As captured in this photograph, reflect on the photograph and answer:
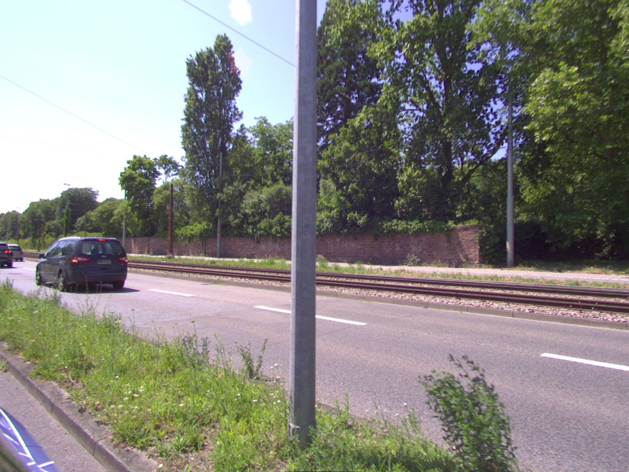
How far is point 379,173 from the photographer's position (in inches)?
1085

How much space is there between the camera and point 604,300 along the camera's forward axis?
10.7 metres

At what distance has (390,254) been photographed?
83.0 feet

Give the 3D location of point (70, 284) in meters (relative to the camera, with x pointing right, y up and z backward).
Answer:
(-7.32, -1.42, -11.99)

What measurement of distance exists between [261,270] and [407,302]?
16.0 m

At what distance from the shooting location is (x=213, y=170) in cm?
4010

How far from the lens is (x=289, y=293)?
1324 cm

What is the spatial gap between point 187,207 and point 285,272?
28.9m

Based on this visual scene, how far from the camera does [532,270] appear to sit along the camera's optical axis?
20.1 metres

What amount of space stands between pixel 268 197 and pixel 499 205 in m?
18.4

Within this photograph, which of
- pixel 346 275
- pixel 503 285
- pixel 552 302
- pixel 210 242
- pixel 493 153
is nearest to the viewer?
pixel 552 302

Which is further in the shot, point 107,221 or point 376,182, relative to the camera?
point 107,221

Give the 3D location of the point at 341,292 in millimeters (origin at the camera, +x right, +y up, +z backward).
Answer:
(883, -1790, -12865)

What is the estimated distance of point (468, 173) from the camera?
31969 millimetres

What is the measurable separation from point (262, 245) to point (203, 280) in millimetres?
16808

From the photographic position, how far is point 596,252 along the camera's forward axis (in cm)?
2889

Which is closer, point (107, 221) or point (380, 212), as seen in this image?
point (380, 212)

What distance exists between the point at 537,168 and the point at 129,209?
155ft

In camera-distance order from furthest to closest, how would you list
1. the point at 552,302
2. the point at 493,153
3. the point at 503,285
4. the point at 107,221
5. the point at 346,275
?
the point at 107,221 > the point at 493,153 > the point at 346,275 > the point at 503,285 > the point at 552,302

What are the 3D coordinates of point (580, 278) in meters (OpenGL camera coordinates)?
(11.16, -1.74, -16.15)

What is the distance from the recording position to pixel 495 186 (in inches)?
1210

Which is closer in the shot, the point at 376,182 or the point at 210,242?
the point at 376,182

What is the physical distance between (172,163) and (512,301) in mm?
52857
